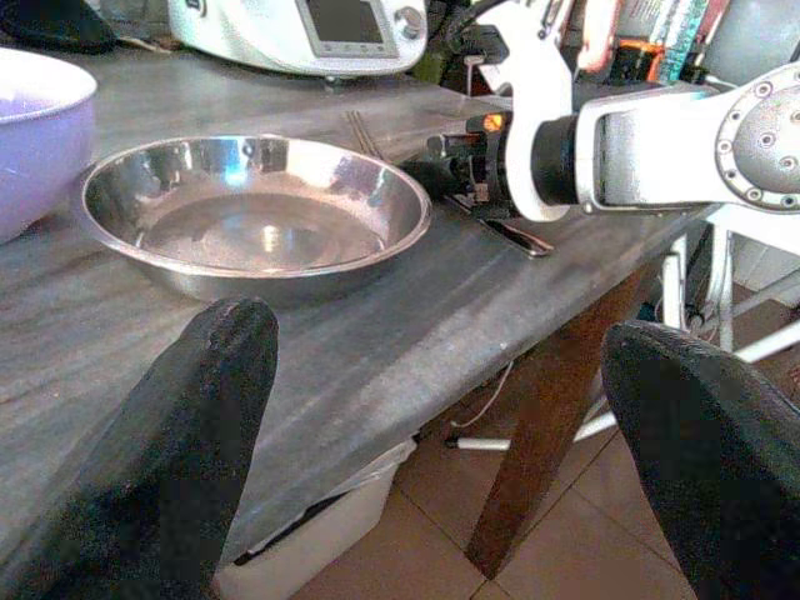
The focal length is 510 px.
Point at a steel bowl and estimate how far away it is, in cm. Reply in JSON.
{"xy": [279, 219], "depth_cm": 27.0}
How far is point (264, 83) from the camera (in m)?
0.525
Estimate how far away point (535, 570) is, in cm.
86.8
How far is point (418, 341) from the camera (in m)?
0.211
